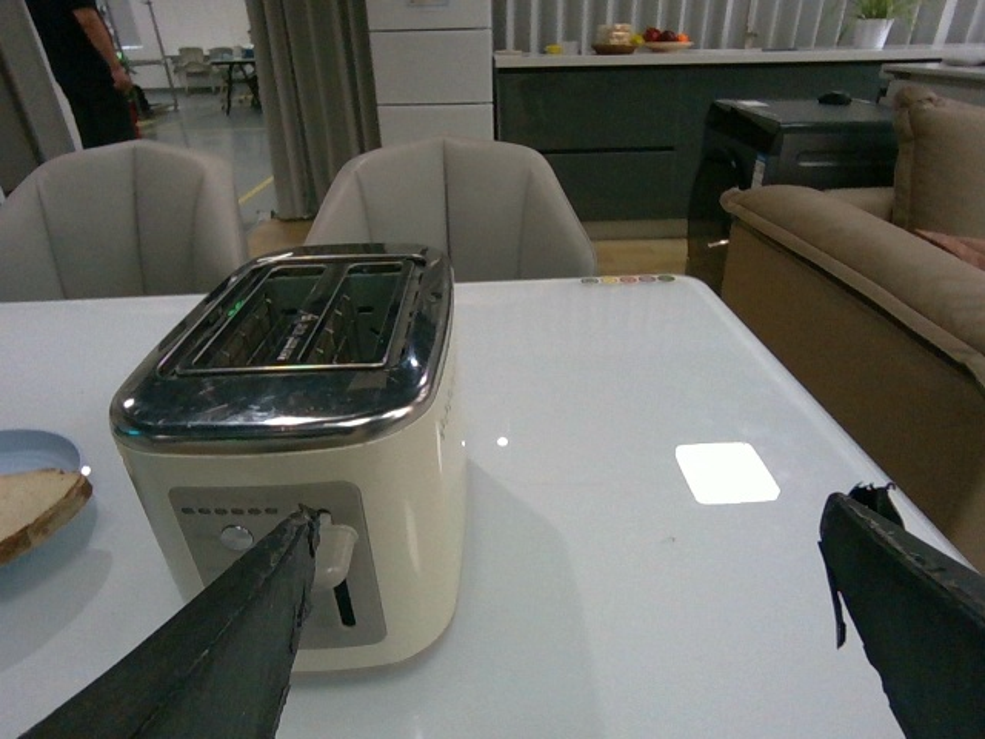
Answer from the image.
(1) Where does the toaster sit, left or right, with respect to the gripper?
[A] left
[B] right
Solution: A
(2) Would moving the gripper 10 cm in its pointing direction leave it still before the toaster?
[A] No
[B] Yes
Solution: B
